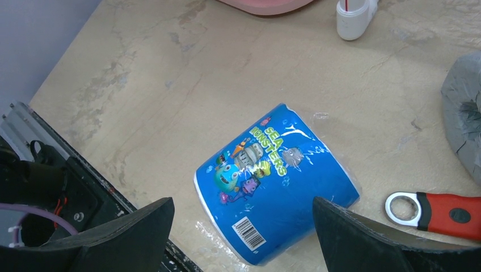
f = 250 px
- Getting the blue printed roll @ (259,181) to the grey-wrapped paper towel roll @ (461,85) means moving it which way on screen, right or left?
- Right
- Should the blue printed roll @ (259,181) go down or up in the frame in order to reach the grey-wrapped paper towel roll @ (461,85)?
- Up
